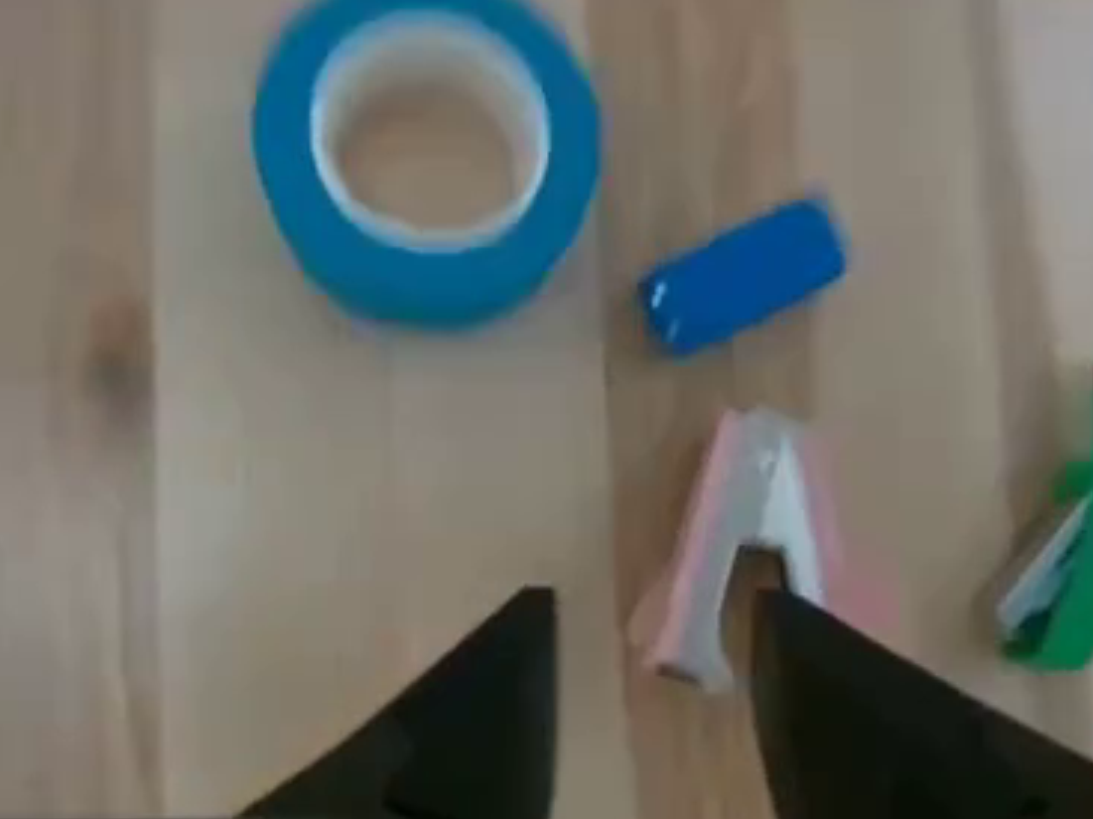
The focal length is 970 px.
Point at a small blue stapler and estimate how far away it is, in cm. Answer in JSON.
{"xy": [746, 272], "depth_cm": 18.3}
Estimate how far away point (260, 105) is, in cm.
16.5
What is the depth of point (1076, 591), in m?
0.194
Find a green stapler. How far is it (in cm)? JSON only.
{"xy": [1079, 522], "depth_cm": 20.1}
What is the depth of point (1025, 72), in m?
0.225
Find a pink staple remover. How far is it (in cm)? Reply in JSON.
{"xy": [734, 537], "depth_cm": 18.6}
